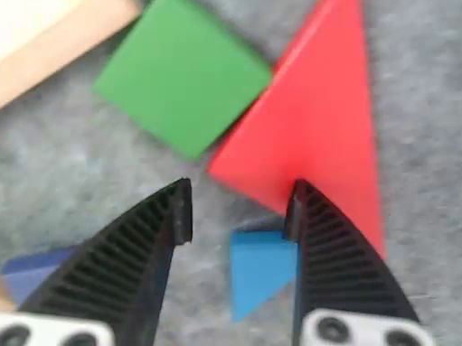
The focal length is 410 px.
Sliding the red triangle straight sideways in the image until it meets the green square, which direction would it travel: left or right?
left
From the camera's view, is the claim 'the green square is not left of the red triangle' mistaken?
yes
